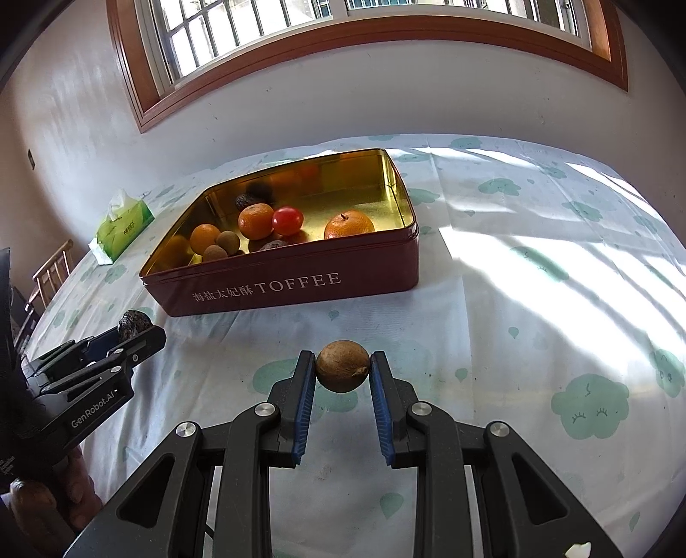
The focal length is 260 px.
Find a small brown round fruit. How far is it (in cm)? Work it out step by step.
Position in the image: (341, 361)
Opposite edges: (343, 340), (343, 392)
Span in the image = 392 − 340 = 52 px
Physical span ≈ 2.3 cm
Distance from the camera = focal length × physical span / span in the image = 260 × 2.3 / 52 = 11.5 cm
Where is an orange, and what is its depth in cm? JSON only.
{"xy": [256, 217], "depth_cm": 24.7}
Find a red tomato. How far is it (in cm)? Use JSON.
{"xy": [287, 221], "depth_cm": 24.2}
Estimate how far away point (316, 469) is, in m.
0.113
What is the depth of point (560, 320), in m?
0.135
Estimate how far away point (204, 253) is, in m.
0.233
